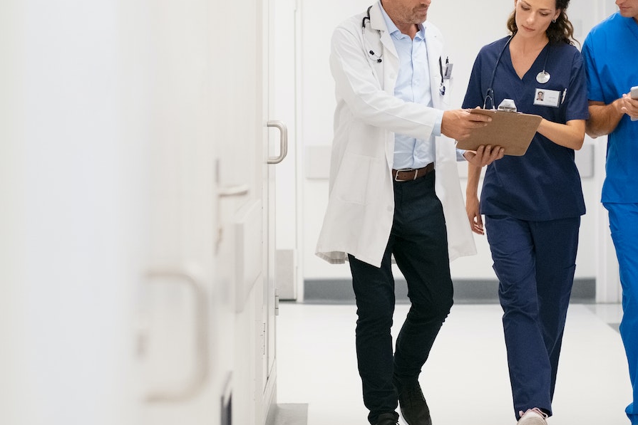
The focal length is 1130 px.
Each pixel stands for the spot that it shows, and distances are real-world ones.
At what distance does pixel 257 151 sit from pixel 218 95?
1.40 metres

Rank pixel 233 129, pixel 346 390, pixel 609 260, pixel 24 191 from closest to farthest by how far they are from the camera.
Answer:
1. pixel 24 191
2. pixel 233 129
3. pixel 346 390
4. pixel 609 260

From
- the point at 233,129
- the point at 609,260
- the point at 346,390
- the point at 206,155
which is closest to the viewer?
the point at 206,155

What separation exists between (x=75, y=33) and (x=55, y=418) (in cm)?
32

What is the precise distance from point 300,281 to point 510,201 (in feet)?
11.7

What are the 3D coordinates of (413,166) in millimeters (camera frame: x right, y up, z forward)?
(309, 150, 3692)

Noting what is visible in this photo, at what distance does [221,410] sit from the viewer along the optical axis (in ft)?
6.28

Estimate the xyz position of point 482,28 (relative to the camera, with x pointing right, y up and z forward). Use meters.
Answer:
(1.05, 1.17, 7.11)

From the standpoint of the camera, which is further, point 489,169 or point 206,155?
point 489,169

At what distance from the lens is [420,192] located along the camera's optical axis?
3717 mm

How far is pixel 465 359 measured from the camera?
5.34 metres

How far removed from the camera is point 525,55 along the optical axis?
3.77m

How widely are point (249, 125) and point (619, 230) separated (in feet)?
4.92

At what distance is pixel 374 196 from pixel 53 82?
2.72m

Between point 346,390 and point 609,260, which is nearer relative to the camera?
point 346,390

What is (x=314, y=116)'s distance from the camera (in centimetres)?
715

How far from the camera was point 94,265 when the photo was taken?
3.17 ft

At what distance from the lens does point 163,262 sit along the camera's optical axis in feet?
3.97

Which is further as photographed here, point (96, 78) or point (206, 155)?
point (206, 155)

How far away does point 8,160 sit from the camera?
94 cm

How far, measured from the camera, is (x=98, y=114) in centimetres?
96

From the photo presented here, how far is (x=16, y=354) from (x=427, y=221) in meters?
2.83

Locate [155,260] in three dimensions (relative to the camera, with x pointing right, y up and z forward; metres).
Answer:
(-0.17, -0.05, 1.16)
